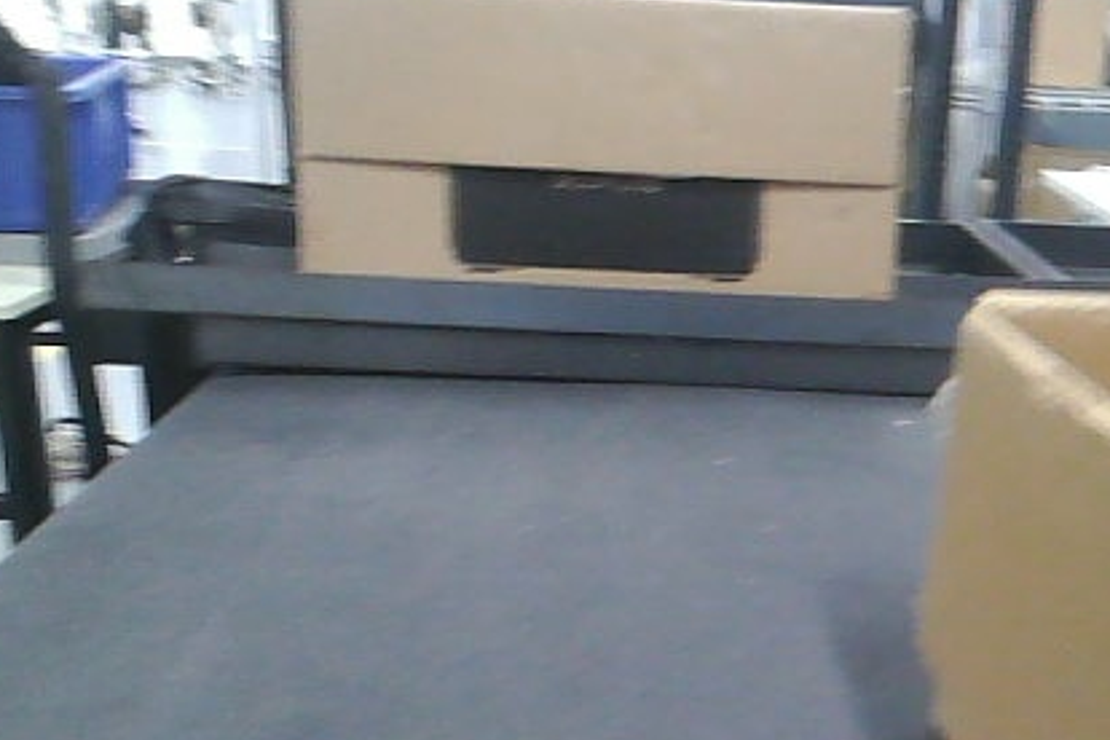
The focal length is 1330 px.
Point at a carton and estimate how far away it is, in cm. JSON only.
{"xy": [489, 135], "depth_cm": 96.8}
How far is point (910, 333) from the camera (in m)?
1.020
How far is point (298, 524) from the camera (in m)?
0.764
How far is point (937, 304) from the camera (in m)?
1.014
